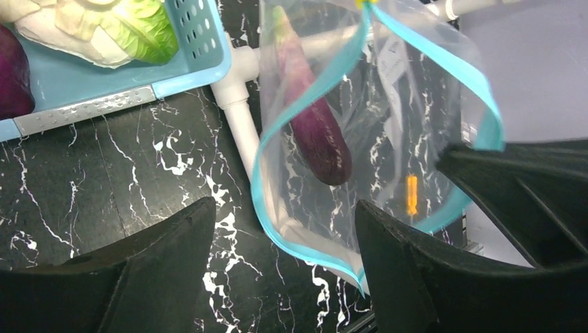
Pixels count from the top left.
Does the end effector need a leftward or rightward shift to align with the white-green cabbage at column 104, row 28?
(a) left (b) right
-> (a)
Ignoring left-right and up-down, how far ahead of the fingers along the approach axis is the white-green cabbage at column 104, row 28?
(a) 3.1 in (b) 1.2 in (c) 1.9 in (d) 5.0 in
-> (d)
